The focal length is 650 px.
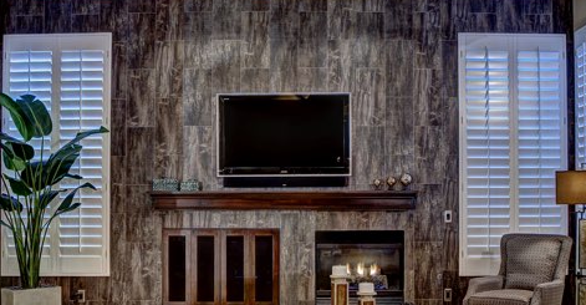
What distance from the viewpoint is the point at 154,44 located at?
6108mm

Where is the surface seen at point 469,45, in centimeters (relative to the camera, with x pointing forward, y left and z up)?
(602, -164, 99)

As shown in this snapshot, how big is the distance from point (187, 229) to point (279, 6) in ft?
7.27

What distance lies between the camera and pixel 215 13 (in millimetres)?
6105

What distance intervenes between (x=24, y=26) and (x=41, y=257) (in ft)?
7.04

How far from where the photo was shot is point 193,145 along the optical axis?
19.8 ft

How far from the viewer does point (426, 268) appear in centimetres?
589

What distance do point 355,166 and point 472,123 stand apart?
1148 millimetres

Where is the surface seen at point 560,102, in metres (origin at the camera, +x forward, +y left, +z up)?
(5.95, -2.47, 0.46)

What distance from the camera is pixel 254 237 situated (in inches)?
232

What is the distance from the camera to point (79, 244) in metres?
6.00

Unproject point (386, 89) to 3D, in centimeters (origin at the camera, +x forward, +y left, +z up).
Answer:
(601, -86, 58)

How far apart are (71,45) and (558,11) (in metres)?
4.53

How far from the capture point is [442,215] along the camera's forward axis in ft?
19.4

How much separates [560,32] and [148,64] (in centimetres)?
384

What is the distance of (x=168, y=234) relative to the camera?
5959 millimetres

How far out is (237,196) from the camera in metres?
5.83

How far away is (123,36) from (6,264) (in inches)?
92.9
